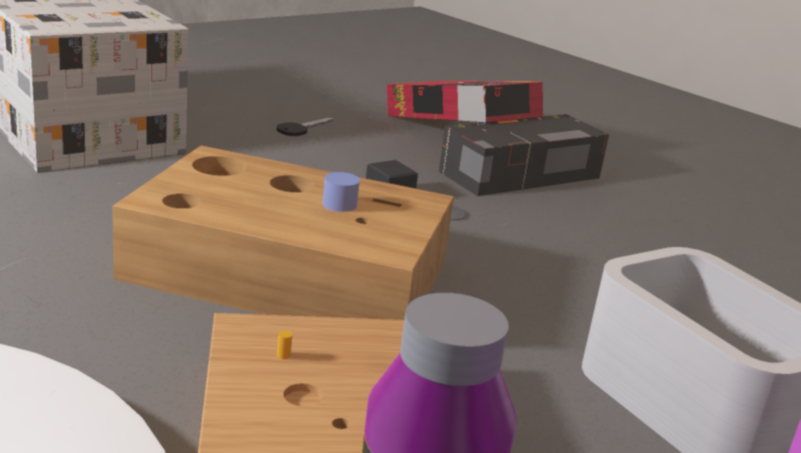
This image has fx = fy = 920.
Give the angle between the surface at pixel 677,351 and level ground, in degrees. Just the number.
90

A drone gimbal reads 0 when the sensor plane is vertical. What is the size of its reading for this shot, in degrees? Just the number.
24

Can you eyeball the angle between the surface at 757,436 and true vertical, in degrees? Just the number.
0

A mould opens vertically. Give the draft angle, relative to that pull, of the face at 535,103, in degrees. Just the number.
16

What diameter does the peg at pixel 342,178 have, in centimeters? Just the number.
2

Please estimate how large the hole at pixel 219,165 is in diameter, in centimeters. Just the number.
3

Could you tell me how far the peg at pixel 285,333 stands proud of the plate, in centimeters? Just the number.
1

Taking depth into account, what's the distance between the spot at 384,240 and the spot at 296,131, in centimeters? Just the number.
27

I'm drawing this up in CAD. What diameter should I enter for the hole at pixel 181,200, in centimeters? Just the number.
2

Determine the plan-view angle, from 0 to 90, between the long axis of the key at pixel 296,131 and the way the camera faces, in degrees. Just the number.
37

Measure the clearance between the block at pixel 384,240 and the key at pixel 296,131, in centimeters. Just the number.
16

